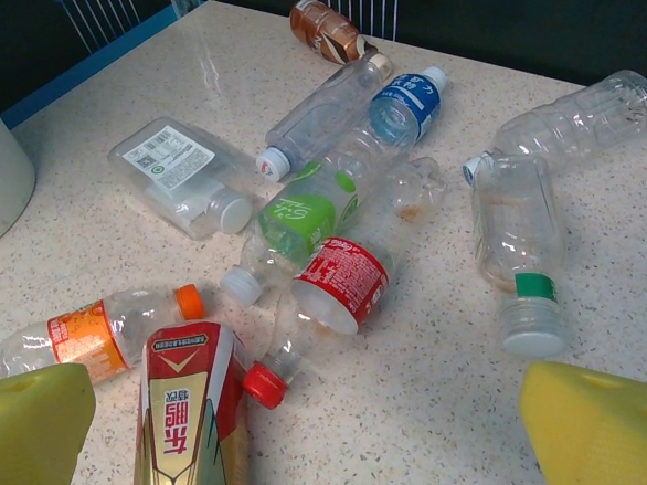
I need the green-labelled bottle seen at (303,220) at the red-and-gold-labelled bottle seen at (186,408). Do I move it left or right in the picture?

left

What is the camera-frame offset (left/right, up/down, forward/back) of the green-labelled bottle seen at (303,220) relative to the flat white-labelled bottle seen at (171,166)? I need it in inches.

5.1 in to the right, 2.1 in down, 3.0 in back

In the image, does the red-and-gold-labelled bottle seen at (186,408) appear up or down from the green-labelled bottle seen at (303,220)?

down

